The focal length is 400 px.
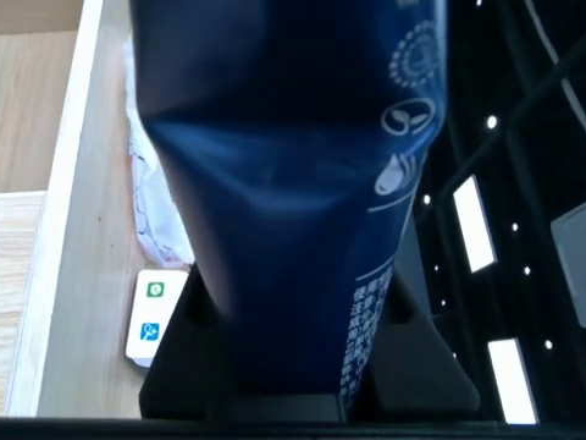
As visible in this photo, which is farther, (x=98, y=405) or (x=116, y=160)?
(x=116, y=160)

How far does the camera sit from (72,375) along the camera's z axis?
11.11 inches

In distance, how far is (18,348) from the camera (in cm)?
23.4

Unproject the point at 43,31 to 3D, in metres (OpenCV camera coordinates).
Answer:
(-0.661, -0.502, 1.005)

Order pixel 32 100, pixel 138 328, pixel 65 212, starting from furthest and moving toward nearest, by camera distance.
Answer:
1. pixel 32 100
2. pixel 138 328
3. pixel 65 212

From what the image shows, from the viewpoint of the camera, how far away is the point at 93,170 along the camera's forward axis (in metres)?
0.334

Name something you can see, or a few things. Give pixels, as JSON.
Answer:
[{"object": "blue bottle", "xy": [282, 146]}]

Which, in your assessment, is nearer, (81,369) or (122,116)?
(81,369)

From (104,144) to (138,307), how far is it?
6.36 inches

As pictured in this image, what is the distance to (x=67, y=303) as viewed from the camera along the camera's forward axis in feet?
0.930

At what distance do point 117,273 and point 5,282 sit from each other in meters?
0.131

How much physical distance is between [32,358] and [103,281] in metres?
0.108

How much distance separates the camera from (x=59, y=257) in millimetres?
277

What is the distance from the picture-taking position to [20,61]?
38.27 inches

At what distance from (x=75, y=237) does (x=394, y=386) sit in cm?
29.6

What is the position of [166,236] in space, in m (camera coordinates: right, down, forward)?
(-0.151, 0.020, 0.468)

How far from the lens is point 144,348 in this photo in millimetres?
370

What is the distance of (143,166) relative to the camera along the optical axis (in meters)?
0.398
